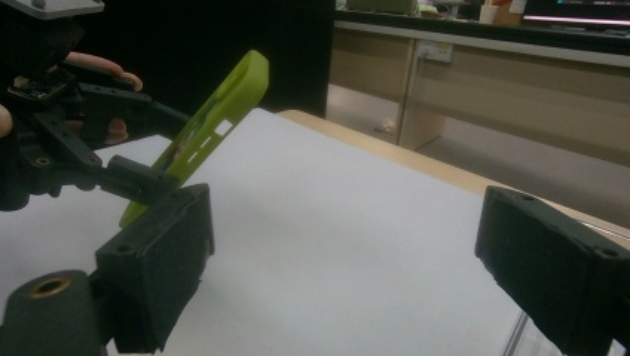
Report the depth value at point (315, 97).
~155.3 cm.

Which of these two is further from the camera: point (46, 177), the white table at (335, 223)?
The white table at (335, 223).

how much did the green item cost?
Can't tell its price from the photo.

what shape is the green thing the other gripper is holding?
Thin rectangle, rounded corners

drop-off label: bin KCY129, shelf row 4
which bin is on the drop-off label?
The label says bin KCY129.

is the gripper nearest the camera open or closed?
It's open, with a wide gap between its two jaws.

